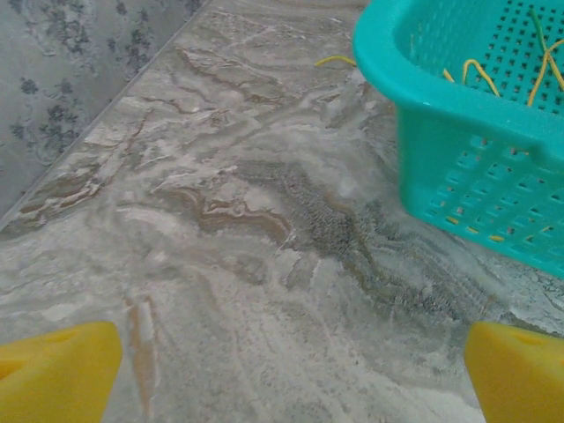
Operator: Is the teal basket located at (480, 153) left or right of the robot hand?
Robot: right
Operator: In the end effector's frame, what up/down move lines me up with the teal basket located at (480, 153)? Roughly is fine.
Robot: up 4 cm
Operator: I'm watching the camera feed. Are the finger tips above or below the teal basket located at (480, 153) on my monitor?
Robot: below
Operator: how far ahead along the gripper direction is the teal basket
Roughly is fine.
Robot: 5 cm
